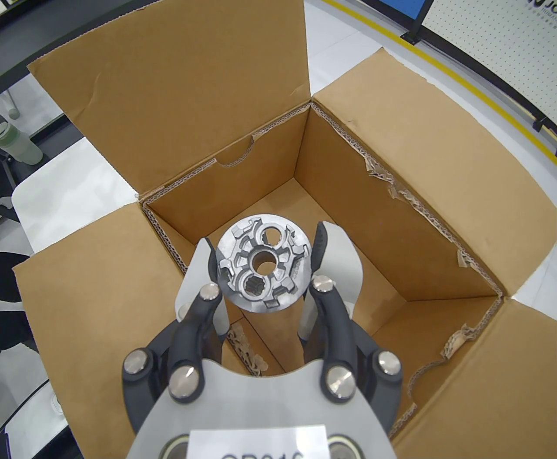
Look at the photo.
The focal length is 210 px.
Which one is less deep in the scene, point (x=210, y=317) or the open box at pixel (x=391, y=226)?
Point (x=210, y=317)
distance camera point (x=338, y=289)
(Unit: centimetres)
Approximately 9.2 centimetres
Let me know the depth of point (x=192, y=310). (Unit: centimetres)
Approximately 8.0 centimetres
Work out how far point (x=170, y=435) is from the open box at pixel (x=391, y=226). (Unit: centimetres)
Approximately 28.5 centimetres
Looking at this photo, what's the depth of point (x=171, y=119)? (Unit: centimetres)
Approximately 17.6 centimetres
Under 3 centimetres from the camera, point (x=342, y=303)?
No
